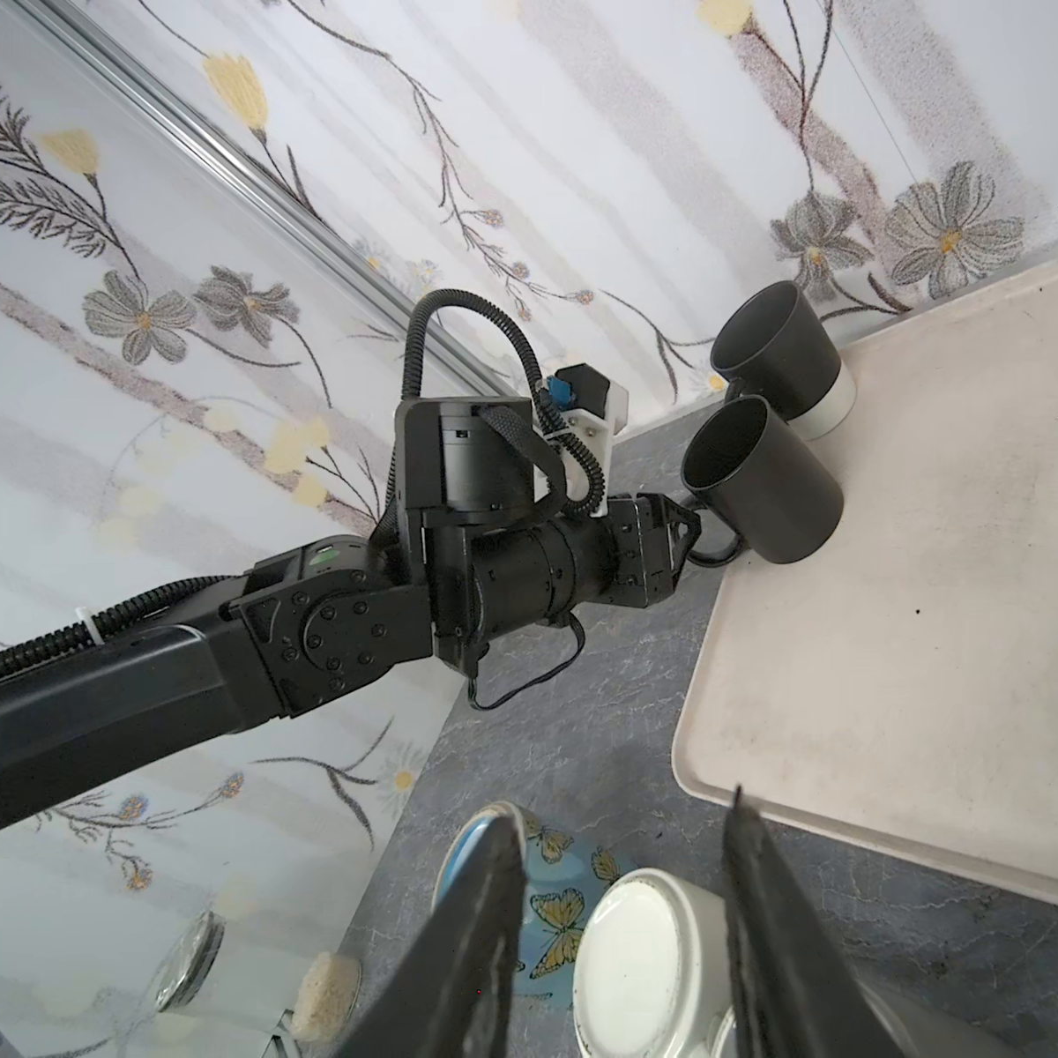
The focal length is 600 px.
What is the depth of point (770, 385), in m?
0.48
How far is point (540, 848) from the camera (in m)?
0.34
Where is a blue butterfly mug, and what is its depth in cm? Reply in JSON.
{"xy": [574, 865], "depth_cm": 35.2}
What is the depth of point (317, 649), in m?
0.28
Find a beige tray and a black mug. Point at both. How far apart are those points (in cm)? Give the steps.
Beige tray: pixel (927, 699), depth: about 32.4 cm
Black mug: pixel (756, 475), depth: about 41.0 cm
Difference across the image: about 13.8 cm
Depth difference = 41.0 - 32.4 = 8.6 cm
Distance = sqrt(difference across the image^2 + depth difference^2) = sqrt(13.8^2 + 8.6^2) = 16.3 cm
